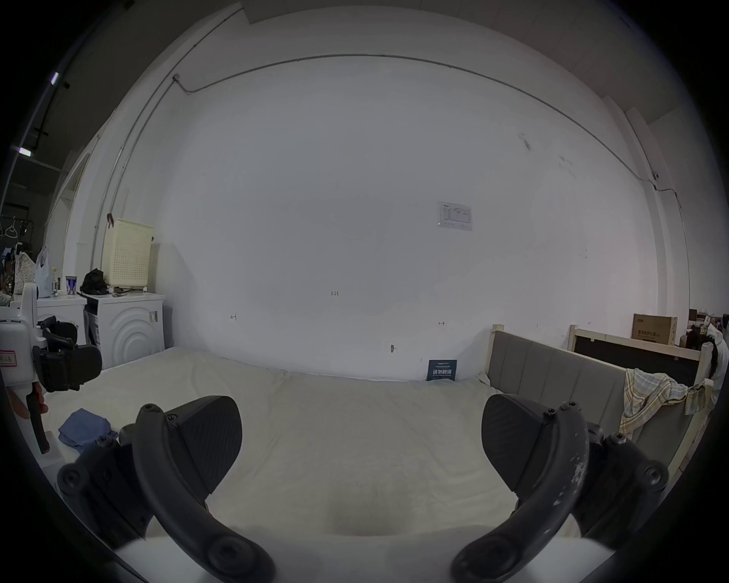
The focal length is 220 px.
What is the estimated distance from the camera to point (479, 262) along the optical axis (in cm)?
116.2

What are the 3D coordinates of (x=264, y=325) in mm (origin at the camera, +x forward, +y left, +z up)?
(1172, 593, -196)

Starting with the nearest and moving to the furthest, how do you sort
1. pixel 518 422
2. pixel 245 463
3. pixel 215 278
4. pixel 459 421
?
pixel 518 422 → pixel 245 463 → pixel 459 421 → pixel 215 278

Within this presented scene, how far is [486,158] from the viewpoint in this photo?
3.800 feet

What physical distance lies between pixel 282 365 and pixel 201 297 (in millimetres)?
736

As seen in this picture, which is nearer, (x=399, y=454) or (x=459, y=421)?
(x=399, y=454)

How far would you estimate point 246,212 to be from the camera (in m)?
1.179

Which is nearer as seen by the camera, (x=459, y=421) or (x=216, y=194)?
(x=459, y=421)

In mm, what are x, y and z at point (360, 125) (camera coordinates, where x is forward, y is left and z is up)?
(1162, 32, 1118)

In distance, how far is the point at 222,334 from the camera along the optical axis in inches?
46.30

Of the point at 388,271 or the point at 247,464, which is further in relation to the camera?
the point at 388,271

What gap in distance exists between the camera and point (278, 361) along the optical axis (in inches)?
45.93

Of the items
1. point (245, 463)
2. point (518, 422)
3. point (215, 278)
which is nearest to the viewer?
point (518, 422)

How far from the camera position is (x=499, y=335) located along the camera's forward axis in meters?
1.014

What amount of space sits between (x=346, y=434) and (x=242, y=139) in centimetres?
191.5

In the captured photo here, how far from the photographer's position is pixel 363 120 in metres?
1.161

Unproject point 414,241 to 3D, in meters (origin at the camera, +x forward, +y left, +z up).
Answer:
(1.166, -0.280, 0.284)

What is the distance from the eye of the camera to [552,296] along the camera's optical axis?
1148 millimetres

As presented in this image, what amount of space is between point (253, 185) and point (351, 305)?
1014 millimetres

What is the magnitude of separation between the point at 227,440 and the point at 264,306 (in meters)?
1.229

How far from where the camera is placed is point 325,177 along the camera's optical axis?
1.170 metres

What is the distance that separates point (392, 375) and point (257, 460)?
0.869 metres

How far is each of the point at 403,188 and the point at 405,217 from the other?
183mm
